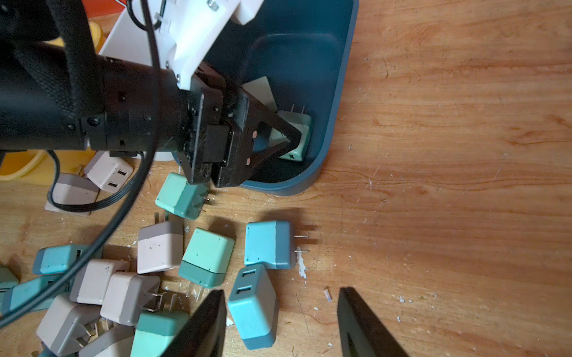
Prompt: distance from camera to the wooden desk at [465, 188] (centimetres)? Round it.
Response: The wooden desk at [465, 188] sits about 21 centimetres away.

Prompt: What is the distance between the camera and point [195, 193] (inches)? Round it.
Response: Maybe 10 inches.

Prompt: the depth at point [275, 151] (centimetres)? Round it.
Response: Approximately 20 centimetres.

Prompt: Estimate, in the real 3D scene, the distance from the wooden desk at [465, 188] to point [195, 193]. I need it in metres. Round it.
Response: Approximately 0.27 metres.

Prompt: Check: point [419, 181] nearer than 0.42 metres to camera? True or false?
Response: true

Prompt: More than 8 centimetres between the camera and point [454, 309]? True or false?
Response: true

